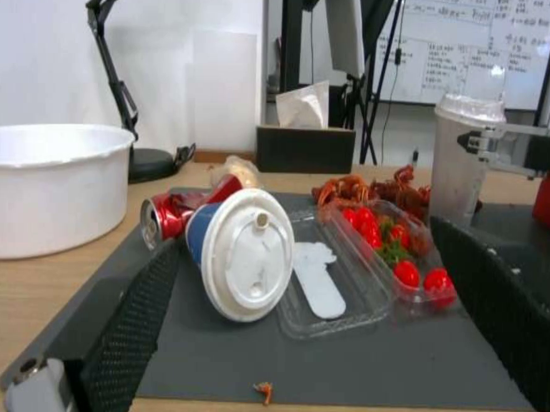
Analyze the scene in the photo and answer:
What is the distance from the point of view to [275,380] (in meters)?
0.227

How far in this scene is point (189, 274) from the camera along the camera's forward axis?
33.9 centimetres

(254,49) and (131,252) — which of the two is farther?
(254,49)

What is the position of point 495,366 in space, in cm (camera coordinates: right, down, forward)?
(18.0, 9.8, 24.4)

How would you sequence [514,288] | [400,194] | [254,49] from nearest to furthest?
[514,288]
[400,194]
[254,49]

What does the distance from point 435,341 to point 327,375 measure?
107 millimetres

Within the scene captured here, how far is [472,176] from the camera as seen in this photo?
418 mm

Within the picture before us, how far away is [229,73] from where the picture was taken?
71.3 cm

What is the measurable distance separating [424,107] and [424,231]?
2.539m

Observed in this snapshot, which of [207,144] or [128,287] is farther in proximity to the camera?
[207,144]

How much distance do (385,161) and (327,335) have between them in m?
2.771

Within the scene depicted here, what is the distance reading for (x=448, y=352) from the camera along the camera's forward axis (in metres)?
0.256

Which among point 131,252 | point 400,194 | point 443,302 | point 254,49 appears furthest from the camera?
point 254,49

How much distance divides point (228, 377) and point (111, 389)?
6.46 inches

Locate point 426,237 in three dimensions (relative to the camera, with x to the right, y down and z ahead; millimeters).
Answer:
(190, 30, 379)

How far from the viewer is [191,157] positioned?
30.28 inches

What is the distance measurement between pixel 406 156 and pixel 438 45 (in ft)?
2.444

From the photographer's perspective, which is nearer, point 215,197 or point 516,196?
point 215,197

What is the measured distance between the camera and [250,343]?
0.257m

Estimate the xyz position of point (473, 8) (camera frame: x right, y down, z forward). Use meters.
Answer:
(1.552, -1.160, 2.359)

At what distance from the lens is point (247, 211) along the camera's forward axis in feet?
0.863

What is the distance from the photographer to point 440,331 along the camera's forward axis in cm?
27.6

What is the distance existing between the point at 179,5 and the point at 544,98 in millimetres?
3178
